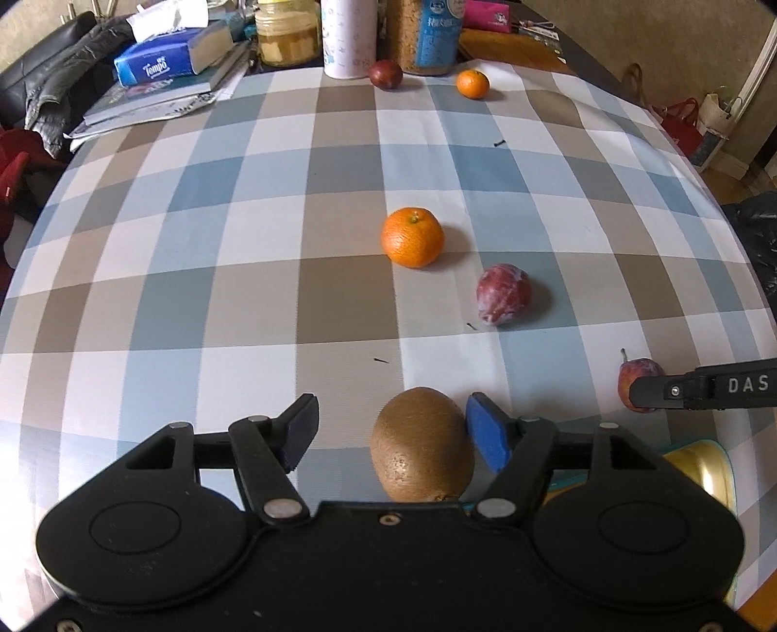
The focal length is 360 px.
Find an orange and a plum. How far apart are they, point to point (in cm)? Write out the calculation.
Orange: pixel (411, 237), depth ≈ 22.2 cm
Plum: pixel (503, 295), depth ≈ 20.7 cm
Offset in the image plane ≈ 6.5 cm
Depth offset = 22.2 - 20.7 = 1.5 cm
Distance = √(offset in the image plane² + depth offset²) = √(6.5² + 1.5²) = 6.7 cm
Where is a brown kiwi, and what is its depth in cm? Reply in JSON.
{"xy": [422, 453], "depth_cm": 13.6}
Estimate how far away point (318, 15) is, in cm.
33.7
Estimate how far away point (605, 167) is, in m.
0.323
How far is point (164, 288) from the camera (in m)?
0.230
